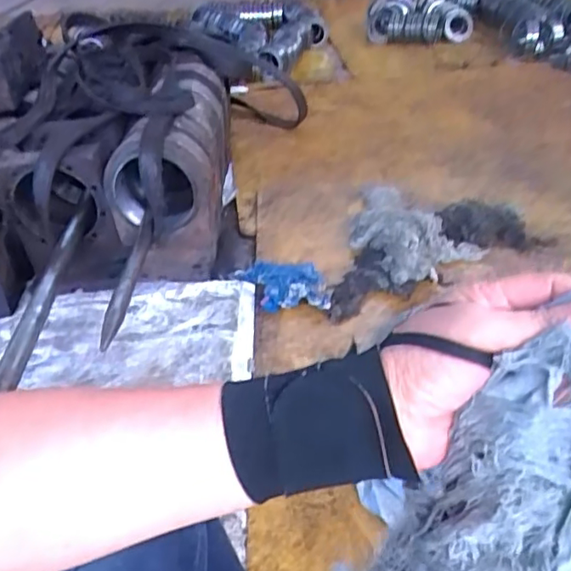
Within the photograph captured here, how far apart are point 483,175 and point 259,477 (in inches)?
56.95

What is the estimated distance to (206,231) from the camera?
1.281m

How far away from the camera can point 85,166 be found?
1.240m

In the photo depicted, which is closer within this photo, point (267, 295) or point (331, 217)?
point (267, 295)

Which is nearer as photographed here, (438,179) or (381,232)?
(381,232)

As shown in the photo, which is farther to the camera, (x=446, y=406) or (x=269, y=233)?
(x=269, y=233)

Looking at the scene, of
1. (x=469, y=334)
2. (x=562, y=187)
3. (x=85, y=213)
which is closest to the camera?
(x=469, y=334)

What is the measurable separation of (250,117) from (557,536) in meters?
1.858

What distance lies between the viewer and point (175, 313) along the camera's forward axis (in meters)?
1.176

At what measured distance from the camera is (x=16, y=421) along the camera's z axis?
0.283m

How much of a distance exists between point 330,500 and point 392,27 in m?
2.424

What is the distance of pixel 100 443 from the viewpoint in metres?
0.275

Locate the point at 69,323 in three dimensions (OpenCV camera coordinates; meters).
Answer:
(-0.454, 0.079, 1.211)

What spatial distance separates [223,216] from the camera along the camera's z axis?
4.950 ft

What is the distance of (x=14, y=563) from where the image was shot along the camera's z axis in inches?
10.77

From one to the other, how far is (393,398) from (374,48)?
8.725ft

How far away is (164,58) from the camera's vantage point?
1848 millimetres

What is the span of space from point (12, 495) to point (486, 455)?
0.707 ft

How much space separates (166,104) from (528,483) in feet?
4.012

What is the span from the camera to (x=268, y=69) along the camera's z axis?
1982 mm

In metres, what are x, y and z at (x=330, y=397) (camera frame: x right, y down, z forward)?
(0.021, 0.052, 0.266)

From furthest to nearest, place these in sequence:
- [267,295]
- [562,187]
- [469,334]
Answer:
[562,187] > [267,295] > [469,334]

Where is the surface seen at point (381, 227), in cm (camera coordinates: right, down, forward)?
(20.9, -12.7, 126.4)
